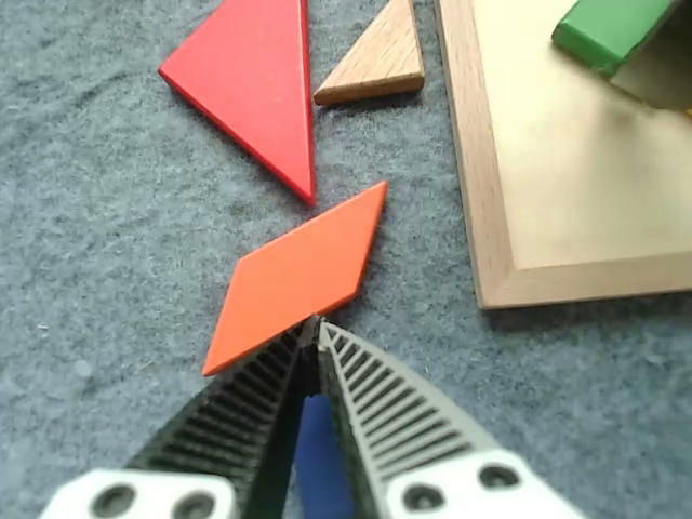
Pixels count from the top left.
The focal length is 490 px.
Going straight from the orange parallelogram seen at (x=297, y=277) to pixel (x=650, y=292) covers 94 millimeters.
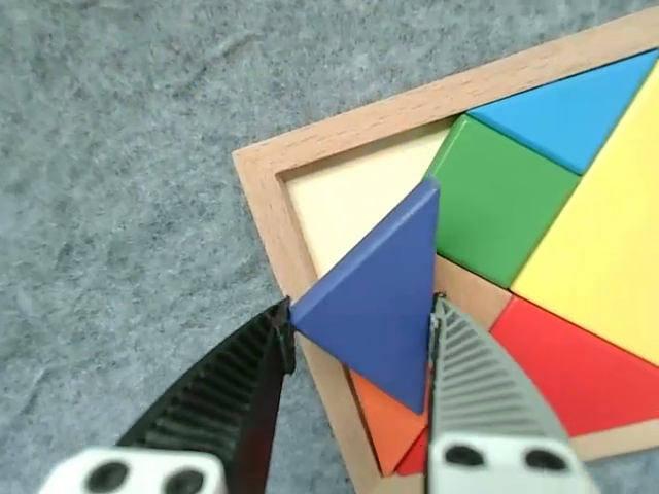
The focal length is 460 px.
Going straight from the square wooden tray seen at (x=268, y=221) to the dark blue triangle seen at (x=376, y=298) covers 39 millimeters.
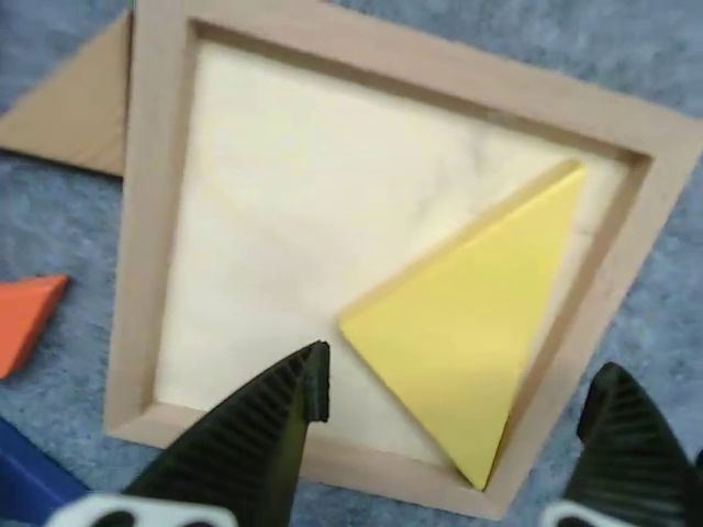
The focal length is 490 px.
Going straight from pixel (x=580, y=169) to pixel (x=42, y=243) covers 133 millimeters.
